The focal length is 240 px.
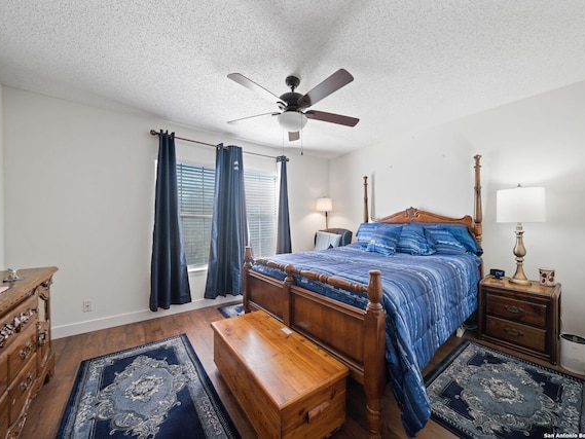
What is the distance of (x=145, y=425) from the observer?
1.53m

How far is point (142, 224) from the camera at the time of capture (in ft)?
10.3

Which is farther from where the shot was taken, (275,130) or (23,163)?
(275,130)

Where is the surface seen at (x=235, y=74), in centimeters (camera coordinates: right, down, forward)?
(-38, -100, 169)

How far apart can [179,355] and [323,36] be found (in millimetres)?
2913

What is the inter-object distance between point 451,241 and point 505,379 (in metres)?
1.42

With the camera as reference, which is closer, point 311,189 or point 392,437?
point 392,437

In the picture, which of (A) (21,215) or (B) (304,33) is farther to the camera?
(A) (21,215)

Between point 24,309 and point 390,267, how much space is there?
2562 millimetres

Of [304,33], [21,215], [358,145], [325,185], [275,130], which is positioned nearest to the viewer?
[304,33]

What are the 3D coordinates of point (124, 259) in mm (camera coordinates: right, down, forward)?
(-2017, 485, 3032)

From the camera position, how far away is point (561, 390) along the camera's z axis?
1.64 m

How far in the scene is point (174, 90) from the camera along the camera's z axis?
8.17 ft

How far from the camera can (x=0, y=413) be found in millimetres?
1205

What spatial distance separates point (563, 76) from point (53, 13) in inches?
158

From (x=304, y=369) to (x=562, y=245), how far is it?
9.28ft

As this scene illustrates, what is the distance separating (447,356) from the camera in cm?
211

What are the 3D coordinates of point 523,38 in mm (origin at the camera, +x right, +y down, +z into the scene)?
(1674, -1306, 1663)

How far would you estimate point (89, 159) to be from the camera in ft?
9.31

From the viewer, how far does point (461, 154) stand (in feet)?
9.86

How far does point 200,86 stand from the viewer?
239 cm

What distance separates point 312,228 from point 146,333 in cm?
310

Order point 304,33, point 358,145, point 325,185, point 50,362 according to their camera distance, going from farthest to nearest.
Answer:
1. point 325,185
2. point 358,145
3. point 50,362
4. point 304,33
